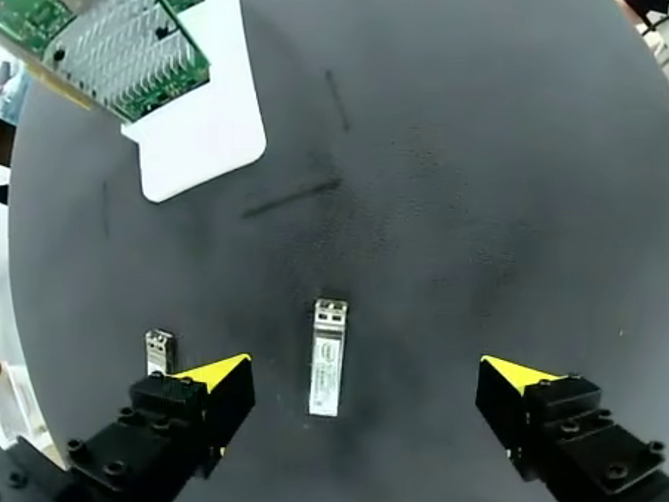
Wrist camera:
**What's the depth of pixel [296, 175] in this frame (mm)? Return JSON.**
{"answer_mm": 154}

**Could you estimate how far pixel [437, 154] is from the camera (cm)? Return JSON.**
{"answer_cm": 15}

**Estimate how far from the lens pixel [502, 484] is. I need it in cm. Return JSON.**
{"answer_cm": 13}

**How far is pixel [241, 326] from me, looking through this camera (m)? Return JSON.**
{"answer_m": 0.15}

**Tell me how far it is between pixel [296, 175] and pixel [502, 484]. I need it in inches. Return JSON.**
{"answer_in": 9}

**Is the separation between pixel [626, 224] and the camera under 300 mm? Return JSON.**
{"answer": true}

